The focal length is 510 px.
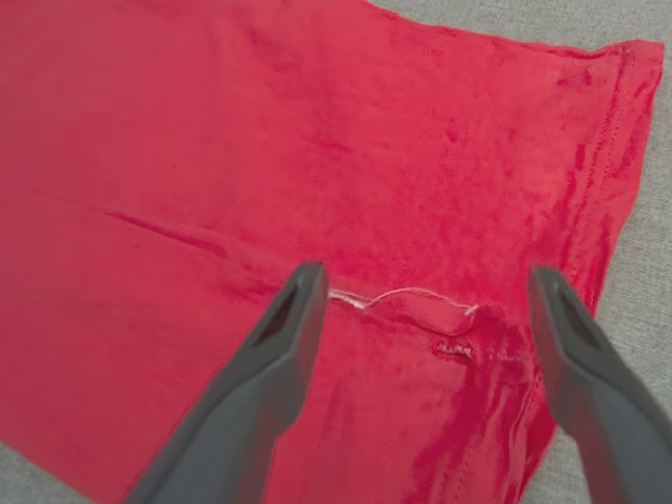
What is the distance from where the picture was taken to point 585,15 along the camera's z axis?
0.785 feet

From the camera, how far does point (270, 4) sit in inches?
10.59

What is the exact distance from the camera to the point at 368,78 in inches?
9.14

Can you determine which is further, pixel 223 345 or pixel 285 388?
pixel 223 345

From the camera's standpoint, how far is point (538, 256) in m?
0.171

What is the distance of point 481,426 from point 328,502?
5.1 centimetres

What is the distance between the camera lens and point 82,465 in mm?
182

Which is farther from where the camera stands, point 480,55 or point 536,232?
point 480,55

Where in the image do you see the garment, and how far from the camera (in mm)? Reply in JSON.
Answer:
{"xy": [266, 121], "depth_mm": 233}

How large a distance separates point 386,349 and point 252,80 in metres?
0.150

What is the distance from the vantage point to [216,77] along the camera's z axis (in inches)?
10.03

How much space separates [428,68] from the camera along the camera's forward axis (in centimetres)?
22.8

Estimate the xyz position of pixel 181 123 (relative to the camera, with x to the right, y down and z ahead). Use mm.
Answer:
(-70, -59, 244)

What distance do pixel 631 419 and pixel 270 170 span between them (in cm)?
17.6

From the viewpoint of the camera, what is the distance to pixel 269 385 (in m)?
0.079

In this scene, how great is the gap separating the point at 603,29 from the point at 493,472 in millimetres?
212

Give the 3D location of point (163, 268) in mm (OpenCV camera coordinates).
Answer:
(-66, 6, 206)
